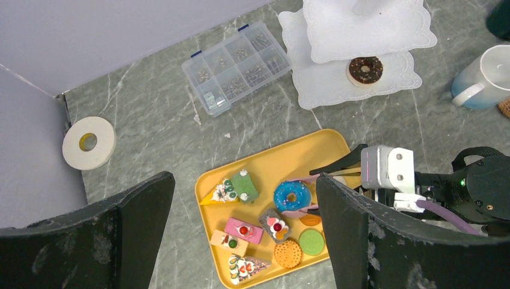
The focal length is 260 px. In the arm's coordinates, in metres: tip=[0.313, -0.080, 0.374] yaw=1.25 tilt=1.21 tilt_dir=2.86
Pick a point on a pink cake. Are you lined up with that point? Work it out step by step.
Pink cake: at (239, 229)
Going straight down, the gripper lands at: (269, 214)
Gap right in the image ≈ -0.052 m
Gap up in the image ≈ -0.026 m
Image right, in the arm's axes = (cos(yaw), sin(yaw)) = (cos(1.25), sin(1.25)) = (0.315, 0.949)
Image up, in the arm's axes = (-sin(yaw), cos(yaw)) = (-0.949, 0.315)
Move = gap right * image right + gap up * image up = -0.052 * (0.315, 0.949) + (-0.026) * (-0.949, 0.315) = (0.008, -0.058) m
Target = tip + move = (0.313, -0.080) + (0.008, -0.058) = (0.321, -0.138) m
Length of the move = sqrt(0.008^2 + (-0.058)^2) = 0.059 m
Lined up (within 0.02 m)? 0.059 >= 0.02, so no
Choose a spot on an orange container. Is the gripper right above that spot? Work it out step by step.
Orange container: at (284, 162)
Going straight down, the gripper lands at: (269, 214)
Gap right in the image ≈ 0.029 m
Gap up in the image ≈ 0.100 m
Image right, in the arm's axes = (cos(yaw), sin(yaw)) = (cos(1.25), sin(1.25)) = (0.315, 0.949)
Image up, in the arm's axes = (-sin(yaw), cos(yaw)) = (-0.949, 0.315)
Move = gap right * image right + gap up * image up = 0.029 * (0.315, 0.949) + 0.100 * (-0.949, 0.315) = (-0.086, 0.059) m
Target = tip + move = (0.313, -0.080) + (-0.086, 0.059) = (0.227, -0.021) m
Length of the move = sqrt((-0.086)^2 + 0.059^2) = 0.104 m
Lined up (within 0.02 m)? 0.104 >= 0.02, so no
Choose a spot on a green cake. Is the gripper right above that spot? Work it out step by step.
Green cake: at (241, 180)
Going straight down, the gripper lands at: (269, 214)
Gap right in the image ≈ -0.049 m
Gap up in the image ≈ 0.059 m
Image right, in the arm's axes = (cos(yaw), sin(yaw)) = (cos(1.25), sin(1.25)) = (0.315, 0.949)
Image up, in the arm's axes = (-sin(yaw), cos(yaw)) = (-0.949, 0.315)
Move = gap right * image right + gap up * image up = -0.049 * (0.315, 0.949) + 0.059 * (-0.949, 0.315) = (-0.071, -0.028) m
Target = tip + move = (0.313, -0.080) + (-0.071, -0.028) = (0.242, -0.108) m
Length of the move = sqrt((-0.071)^2 + (-0.028)^2) = 0.076 m
Lined up (within 0.02 m)? 0.076 >= 0.02, so no
